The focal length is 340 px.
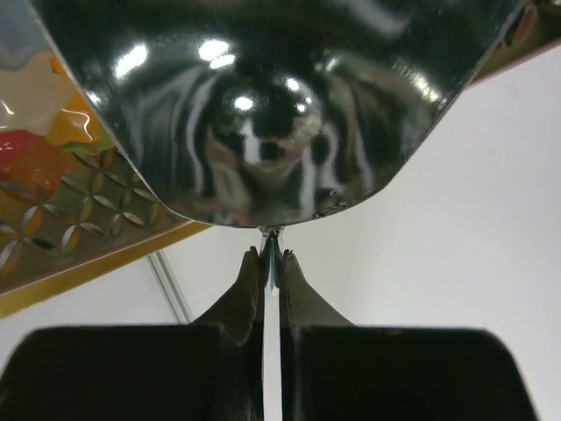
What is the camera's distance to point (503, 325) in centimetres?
40.7

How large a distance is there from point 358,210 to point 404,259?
3.50 inches

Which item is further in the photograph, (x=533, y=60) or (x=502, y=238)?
(x=502, y=238)

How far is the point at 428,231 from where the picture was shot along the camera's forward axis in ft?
1.425

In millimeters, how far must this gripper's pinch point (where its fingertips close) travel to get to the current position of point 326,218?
373

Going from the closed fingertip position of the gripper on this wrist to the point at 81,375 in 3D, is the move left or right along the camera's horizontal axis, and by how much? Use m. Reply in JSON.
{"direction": "left", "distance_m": 0.016}

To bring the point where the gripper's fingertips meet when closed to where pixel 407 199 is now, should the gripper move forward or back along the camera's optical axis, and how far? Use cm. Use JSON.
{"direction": "forward", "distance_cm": 29.2}

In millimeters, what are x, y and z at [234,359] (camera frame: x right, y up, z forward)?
(-6, -19, 44)

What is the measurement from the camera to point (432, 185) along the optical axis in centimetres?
42.0

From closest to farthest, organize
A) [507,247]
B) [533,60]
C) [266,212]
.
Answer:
[266,212] → [533,60] → [507,247]

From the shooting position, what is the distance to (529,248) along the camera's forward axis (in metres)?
0.377

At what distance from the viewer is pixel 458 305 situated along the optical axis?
43.3 centimetres

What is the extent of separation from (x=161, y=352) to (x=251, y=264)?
90 millimetres

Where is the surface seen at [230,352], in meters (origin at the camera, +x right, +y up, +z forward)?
(-0.006, -0.017, 0.041)

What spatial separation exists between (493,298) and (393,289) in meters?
0.120

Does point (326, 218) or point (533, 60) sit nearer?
point (533, 60)

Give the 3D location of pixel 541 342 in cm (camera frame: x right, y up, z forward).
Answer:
(30.1, -15.0, 38.9)

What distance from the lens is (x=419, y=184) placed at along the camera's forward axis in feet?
1.405

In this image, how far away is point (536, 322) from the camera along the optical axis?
388mm

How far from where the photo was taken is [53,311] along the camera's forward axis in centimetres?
59.7

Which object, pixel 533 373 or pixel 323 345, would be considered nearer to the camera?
pixel 323 345

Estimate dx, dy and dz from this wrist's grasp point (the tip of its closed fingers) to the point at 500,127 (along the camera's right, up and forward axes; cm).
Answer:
(24.2, 11.2, 21.9)

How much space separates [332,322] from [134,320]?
720mm

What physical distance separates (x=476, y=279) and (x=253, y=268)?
1.290 ft

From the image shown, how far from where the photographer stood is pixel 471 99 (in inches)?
14.86

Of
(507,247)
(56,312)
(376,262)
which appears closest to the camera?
(507,247)
